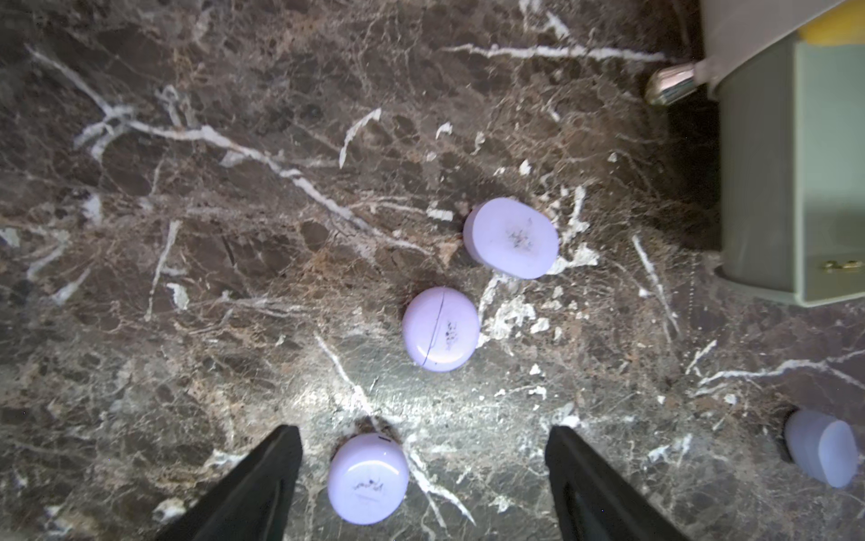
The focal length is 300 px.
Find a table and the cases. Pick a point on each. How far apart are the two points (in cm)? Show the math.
Table: pixel (234, 281), depth ~ 17.8 cm
Cases: pixel (440, 329), depth ~ 18.2 cm
Difference in the image plane ~ 12.4 cm
Depth difference = 18.2 - 17.8 = 0.4 cm
Total distance = sqrt(difference in the image plane**2 + depth difference**2) = sqrt(12.4**2 + 0.4**2) = 12.4 cm
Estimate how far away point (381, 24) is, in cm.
18.6
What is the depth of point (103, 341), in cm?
16.7
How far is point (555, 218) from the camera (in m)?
0.22
